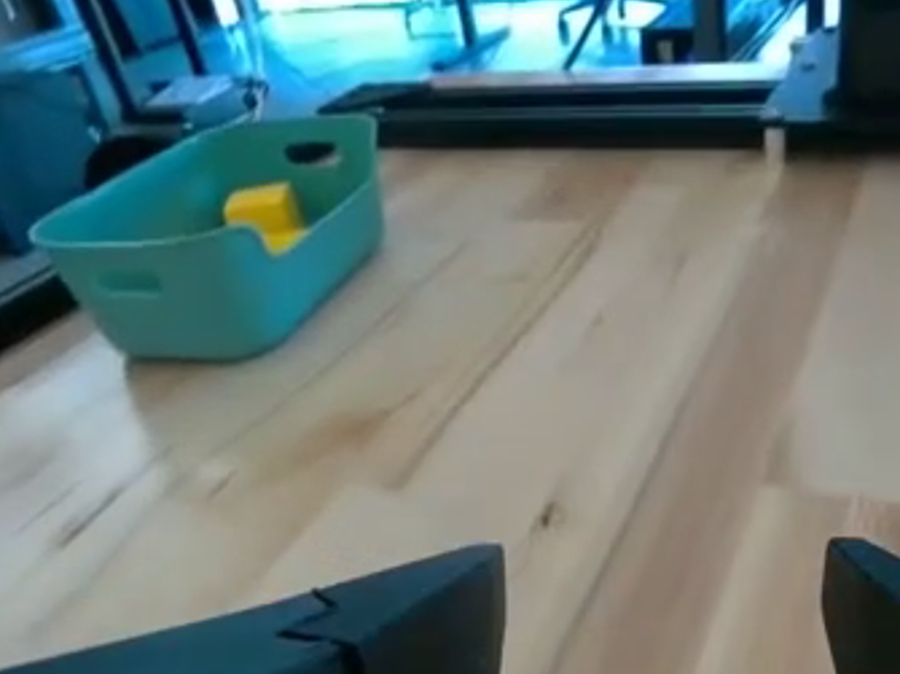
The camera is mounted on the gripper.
Prompt: Is the teal bin located at (x=181, y=285) sitting left or right of the fingertips?
Response: left

Prompt: How much more must the gripper move forward for its fingers to be level with the teal bin located at (x=181, y=285)?
Response: 9.8 inches

